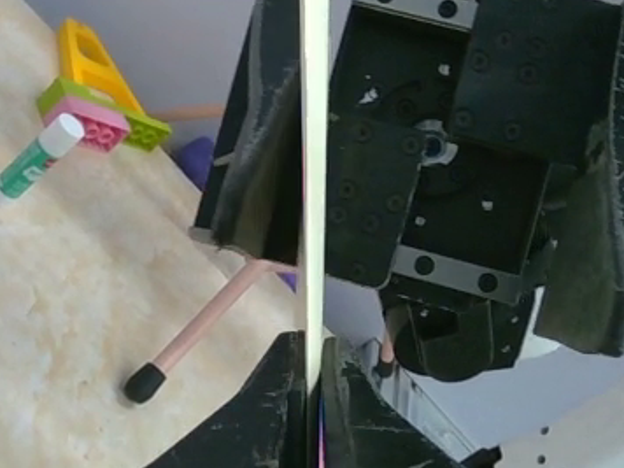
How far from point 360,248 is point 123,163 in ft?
1.618

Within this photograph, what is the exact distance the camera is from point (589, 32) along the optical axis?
226 mm

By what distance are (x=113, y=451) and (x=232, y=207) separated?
35.8 centimetres

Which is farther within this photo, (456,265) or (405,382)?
(405,382)

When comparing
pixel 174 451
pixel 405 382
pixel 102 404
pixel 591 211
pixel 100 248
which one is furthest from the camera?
pixel 405 382

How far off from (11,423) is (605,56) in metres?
0.359

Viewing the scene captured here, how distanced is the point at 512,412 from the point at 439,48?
0.744m

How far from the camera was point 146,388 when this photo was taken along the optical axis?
500 mm

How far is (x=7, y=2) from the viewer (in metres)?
0.685

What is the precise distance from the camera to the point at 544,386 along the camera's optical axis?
889mm

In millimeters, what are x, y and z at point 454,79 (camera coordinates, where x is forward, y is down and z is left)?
(243, -49, -46)

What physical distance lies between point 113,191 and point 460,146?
45.6 centimetres

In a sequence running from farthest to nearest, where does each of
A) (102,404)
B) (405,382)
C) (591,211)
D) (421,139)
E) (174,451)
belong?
(405,382) → (102,404) → (421,139) → (591,211) → (174,451)

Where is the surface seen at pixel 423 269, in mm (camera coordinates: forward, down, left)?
(233, 11, -34)

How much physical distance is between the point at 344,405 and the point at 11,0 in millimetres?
689

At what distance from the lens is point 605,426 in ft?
1.741

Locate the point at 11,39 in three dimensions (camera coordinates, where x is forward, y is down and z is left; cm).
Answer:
(65.1, -16.6, 25.7)

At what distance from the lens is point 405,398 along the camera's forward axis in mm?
857

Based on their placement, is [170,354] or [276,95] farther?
[170,354]

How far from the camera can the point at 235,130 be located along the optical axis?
0.765ft

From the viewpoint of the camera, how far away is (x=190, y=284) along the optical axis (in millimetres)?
652

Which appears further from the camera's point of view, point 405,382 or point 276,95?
point 405,382

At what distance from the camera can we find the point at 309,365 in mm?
120
